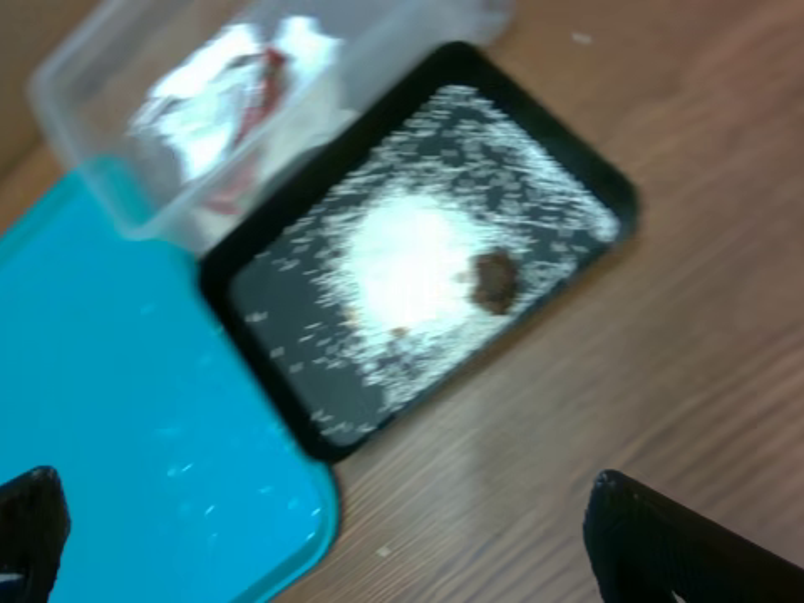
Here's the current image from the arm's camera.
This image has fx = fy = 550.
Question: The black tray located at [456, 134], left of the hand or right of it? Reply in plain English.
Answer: The black tray located at [456, 134] is positioned to the gripper's right.

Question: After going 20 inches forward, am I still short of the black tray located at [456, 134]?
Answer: no

